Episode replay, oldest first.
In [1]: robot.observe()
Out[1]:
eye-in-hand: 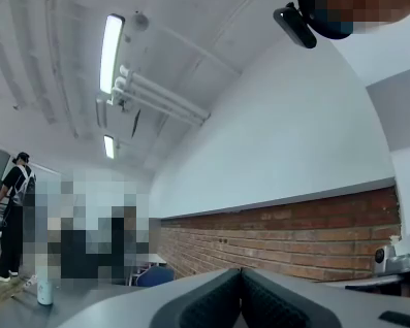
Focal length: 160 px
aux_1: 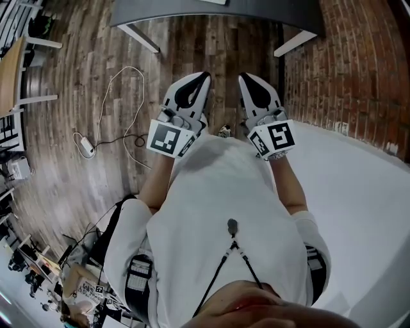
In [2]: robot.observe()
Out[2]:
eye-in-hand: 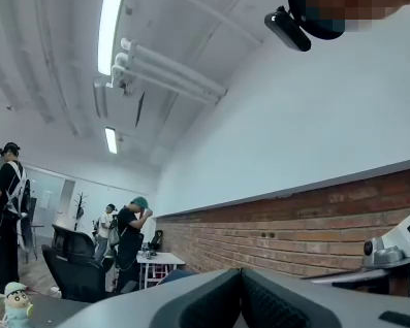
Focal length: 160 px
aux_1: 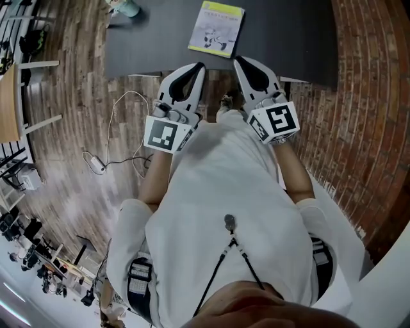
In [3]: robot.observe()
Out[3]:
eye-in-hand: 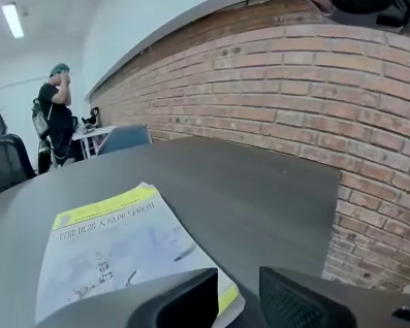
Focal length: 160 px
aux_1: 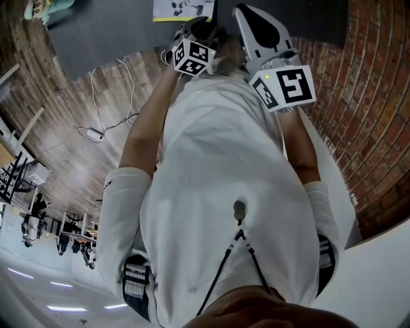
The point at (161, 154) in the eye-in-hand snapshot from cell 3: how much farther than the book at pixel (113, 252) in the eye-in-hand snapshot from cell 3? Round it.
43 cm
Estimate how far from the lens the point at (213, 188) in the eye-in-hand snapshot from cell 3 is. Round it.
34 cm
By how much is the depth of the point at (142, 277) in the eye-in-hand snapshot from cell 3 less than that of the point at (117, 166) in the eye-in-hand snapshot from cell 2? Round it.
481 cm
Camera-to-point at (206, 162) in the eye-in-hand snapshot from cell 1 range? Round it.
174 cm
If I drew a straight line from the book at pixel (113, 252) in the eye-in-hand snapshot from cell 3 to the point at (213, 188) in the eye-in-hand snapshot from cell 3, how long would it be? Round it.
22 cm
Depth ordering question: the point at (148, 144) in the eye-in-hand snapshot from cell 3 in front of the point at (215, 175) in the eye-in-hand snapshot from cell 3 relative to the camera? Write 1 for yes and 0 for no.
0
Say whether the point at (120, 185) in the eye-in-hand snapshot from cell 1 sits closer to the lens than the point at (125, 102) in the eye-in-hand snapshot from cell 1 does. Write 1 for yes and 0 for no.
0
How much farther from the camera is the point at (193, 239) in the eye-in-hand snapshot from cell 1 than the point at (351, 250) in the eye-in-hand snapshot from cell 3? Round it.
121 cm
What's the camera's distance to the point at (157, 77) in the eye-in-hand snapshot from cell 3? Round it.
122 cm
